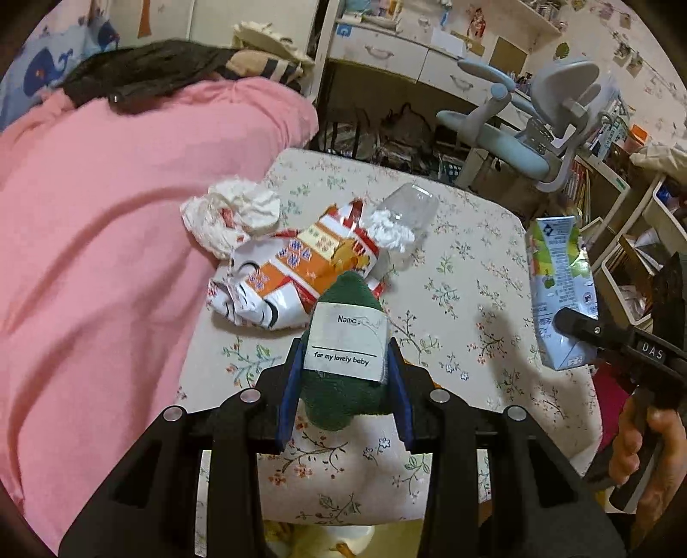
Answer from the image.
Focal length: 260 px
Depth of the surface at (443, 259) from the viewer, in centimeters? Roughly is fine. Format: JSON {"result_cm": 32}
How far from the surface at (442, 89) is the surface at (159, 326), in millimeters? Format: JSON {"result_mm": 1332}
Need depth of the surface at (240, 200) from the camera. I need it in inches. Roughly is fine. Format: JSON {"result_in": 10}
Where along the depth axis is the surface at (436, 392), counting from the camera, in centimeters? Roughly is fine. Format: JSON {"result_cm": 8}
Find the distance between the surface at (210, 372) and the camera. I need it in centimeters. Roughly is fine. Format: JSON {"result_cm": 17}
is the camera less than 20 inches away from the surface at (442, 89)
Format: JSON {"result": false}
